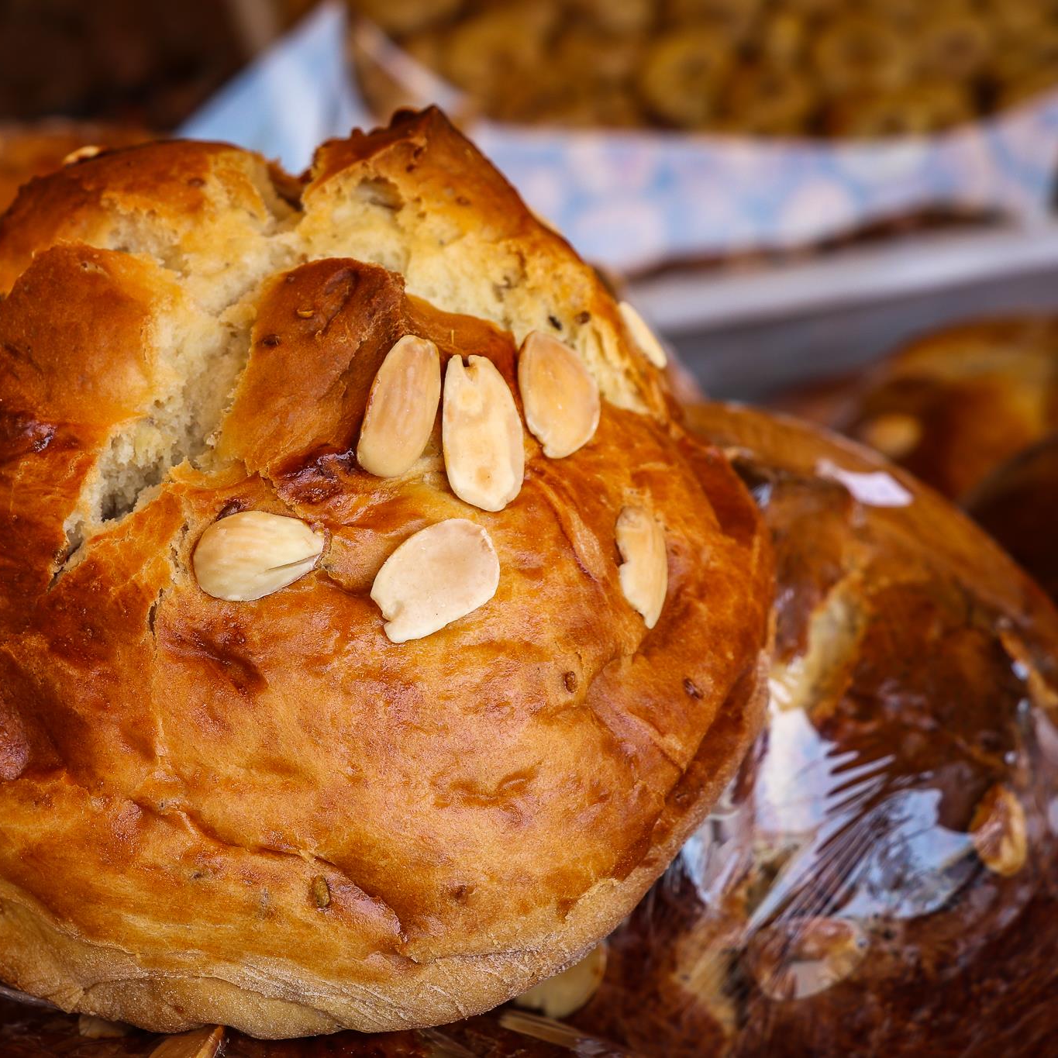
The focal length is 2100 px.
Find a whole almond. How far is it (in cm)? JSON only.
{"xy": [480, 435], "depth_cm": 31.4}
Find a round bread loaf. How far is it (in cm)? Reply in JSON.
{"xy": [253, 595], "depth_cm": 30.5}
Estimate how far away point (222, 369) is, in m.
0.326
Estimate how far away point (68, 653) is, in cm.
30.7
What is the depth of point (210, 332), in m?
0.329
